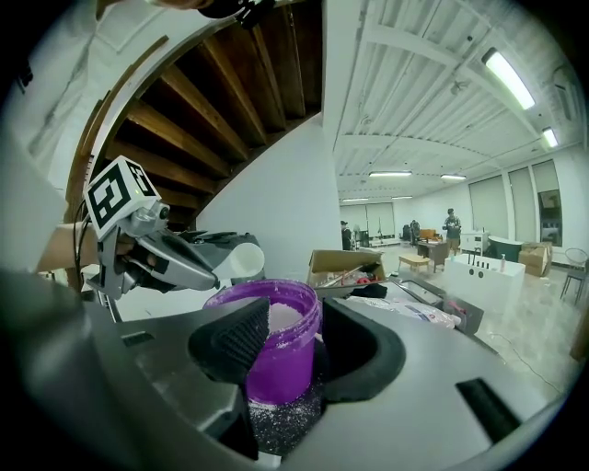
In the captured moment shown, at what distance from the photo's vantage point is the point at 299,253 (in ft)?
5.106

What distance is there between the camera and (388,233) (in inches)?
166.66

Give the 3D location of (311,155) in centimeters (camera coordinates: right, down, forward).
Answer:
(18.4, -87.7, 148.2)

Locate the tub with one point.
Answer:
[276, 368]

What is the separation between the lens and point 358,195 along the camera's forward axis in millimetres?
3971

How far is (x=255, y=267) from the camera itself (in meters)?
0.186

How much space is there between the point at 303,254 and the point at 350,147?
201.0 cm

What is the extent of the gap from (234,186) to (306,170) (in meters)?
0.868

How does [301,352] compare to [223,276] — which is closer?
[301,352]

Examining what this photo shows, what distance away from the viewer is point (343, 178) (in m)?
3.834

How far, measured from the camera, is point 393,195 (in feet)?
12.548

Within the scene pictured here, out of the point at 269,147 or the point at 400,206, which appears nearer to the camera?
the point at 269,147

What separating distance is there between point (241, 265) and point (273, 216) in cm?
138.3

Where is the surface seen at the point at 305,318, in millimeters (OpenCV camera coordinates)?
(11, 100, 142)

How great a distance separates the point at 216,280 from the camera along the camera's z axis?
0.160 metres

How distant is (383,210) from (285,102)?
4.358 metres

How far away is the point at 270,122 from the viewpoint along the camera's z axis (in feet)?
4.128

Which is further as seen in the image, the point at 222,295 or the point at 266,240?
the point at 266,240
